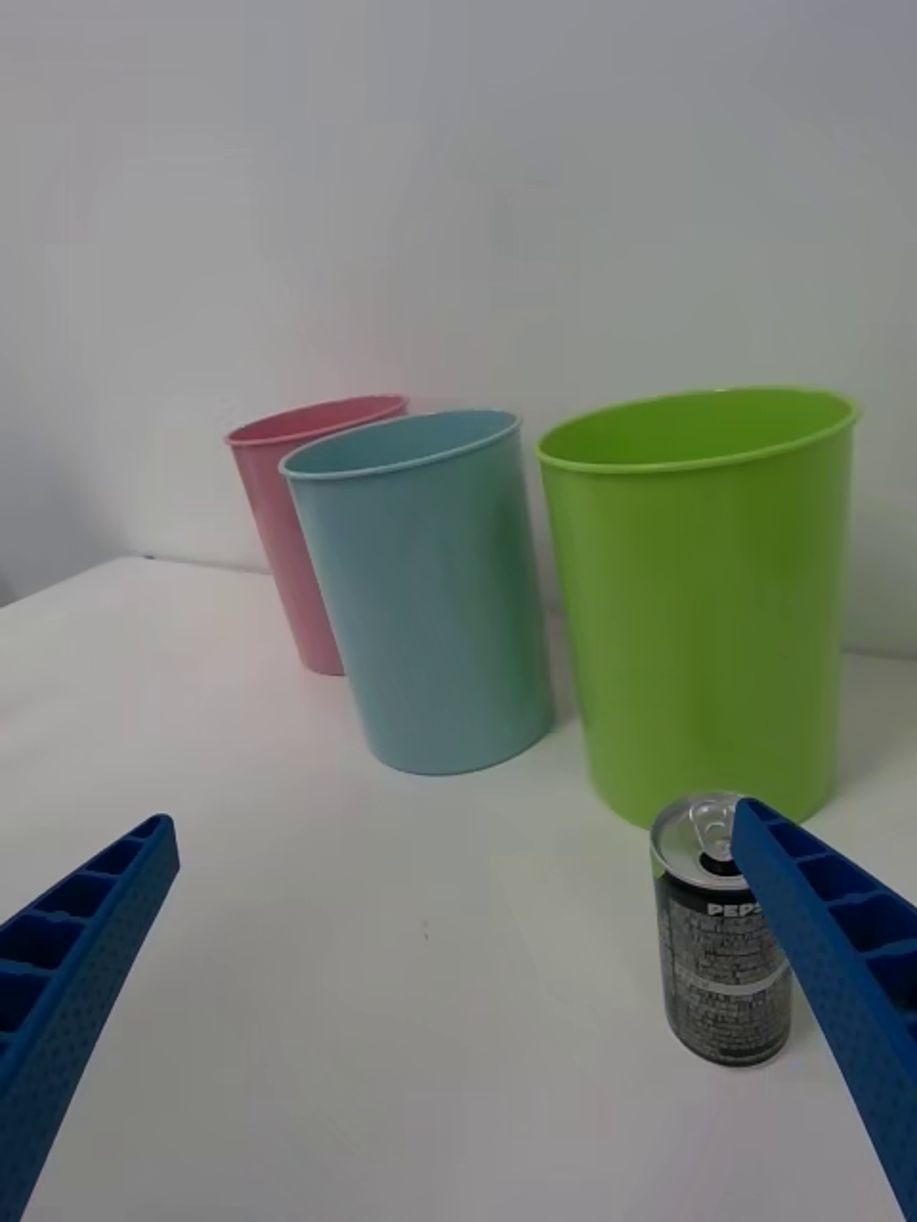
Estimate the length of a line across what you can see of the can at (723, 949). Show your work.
True span ≈ 11.2 cm
Edges: (709, 795), (734, 1066)
Span in pixels = √((734 - 709)² + (1066 - 795)²) = 272 px
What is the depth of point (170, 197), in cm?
78.4
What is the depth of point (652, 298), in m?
0.545
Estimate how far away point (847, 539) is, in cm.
36.9
